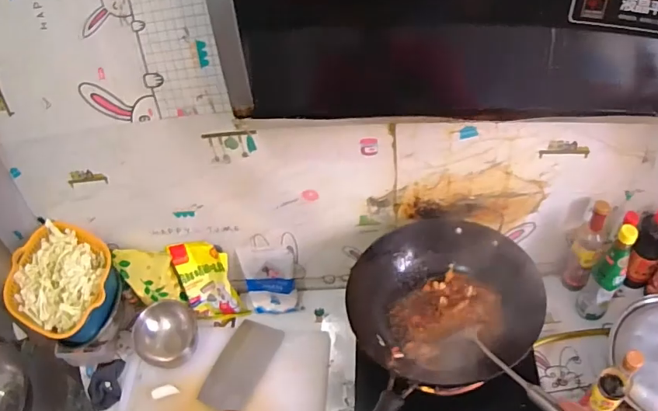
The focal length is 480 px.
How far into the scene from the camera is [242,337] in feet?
3.160

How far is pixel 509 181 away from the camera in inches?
32.01

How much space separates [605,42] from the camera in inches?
53.96

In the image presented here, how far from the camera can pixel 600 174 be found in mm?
789

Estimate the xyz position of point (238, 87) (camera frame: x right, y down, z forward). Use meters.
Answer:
(-0.126, -0.158, 0.629)

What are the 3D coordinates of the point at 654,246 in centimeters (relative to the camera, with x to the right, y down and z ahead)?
(68.4, 8.5, 84.4)

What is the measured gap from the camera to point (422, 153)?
785mm

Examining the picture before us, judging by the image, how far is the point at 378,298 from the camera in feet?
2.511

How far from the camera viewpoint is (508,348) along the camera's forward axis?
0.644 m

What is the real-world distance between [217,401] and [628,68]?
1.540 metres

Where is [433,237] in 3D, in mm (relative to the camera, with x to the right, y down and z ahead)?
(173, 54, 783)

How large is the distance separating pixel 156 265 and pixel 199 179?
0.229m

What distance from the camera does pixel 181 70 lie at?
2.250 feet

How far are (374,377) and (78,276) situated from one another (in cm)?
61.5

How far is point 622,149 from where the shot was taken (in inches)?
29.27
